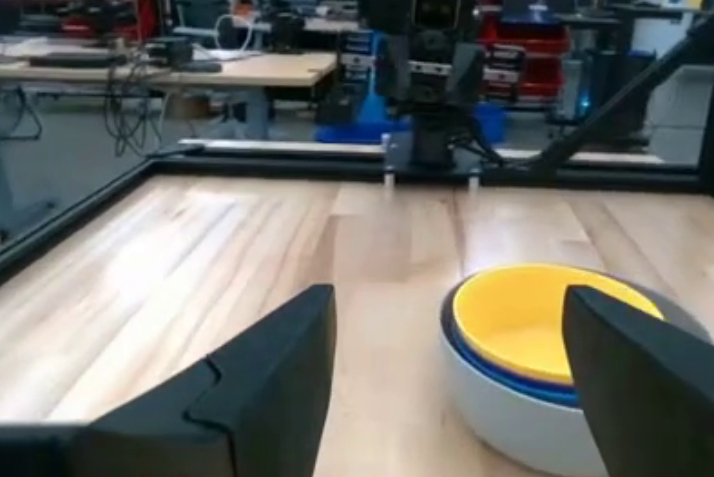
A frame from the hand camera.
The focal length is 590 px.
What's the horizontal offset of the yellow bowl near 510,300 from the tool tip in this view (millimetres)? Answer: 60 mm to the right
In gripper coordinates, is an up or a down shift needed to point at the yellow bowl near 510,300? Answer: down
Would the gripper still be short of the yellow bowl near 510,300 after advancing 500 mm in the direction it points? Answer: nope
